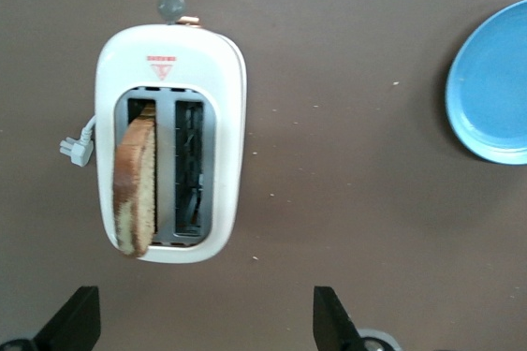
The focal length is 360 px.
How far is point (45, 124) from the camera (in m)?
0.483
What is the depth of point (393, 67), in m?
0.452
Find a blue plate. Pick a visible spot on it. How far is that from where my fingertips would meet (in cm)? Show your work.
Where the fingertips would meet: at (208, 293), depth ≈ 16.4 cm
Blue plate: at (486, 87), depth ≈ 44.8 cm
Ahead = object depth − fingertip depth = 44.8 − 16.4 = 28.4 cm
Right of the fingertips ≈ 32.9 cm
Down from the fingertips ≈ -14.8 cm
Distance = √(ahead² + right² + down²) = √(28.4² + 32.9² + (-14.8)²) = 45.9 cm
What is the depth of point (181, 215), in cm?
35.0
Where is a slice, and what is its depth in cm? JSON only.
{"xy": [135, 153], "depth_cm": 26.5}
